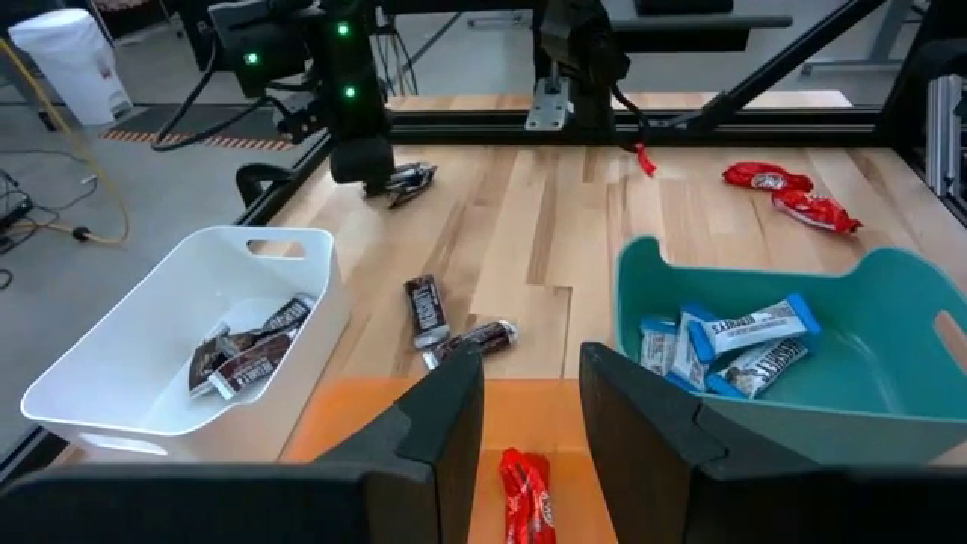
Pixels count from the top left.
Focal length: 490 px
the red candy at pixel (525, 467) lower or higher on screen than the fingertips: Lower.
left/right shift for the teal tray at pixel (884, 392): Right by 259 mm.
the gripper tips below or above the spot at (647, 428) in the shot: Above.
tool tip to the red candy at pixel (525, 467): 210 mm.
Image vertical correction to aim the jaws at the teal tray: Down.
